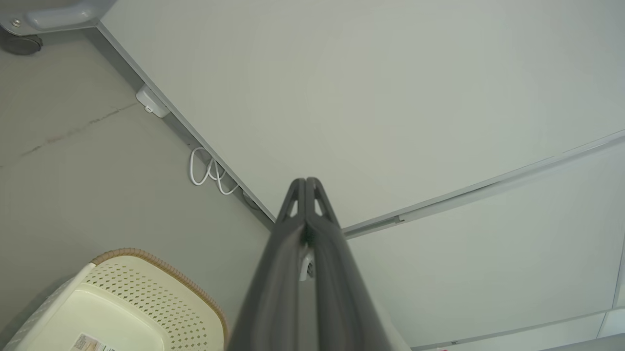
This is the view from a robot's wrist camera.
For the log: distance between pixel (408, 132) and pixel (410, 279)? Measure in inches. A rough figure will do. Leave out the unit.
30
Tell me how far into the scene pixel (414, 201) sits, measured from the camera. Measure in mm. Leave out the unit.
852
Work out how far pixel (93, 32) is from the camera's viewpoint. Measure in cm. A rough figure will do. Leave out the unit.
62
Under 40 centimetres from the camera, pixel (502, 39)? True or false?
False
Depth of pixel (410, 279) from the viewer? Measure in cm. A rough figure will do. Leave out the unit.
112
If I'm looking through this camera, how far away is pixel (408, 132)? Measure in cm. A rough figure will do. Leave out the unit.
70
